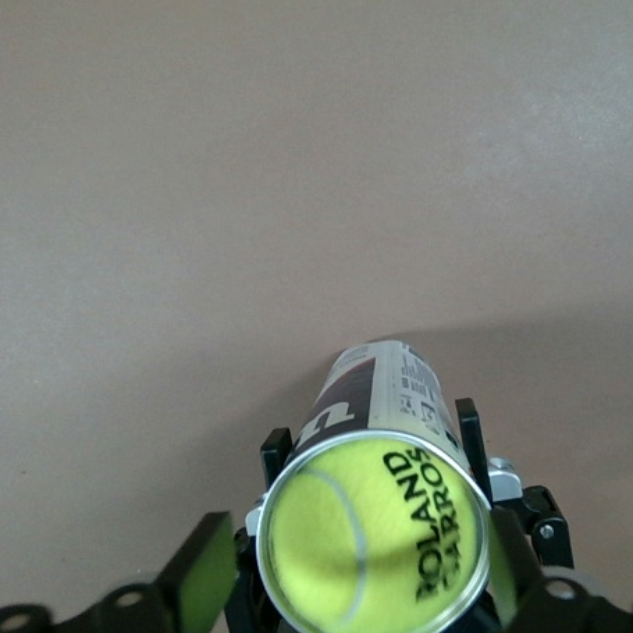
How far left/right must the TCP travel to sit in line with the yellow tennis ball seen at 372,543, in mm? No need to be exact.
Answer: 4 to the right
From the hand camera, give the yellow tennis ball seen at 372,543's vertical offset from the gripper centerline. (Unit: mm) No need to be exact.
Answer: 4 down
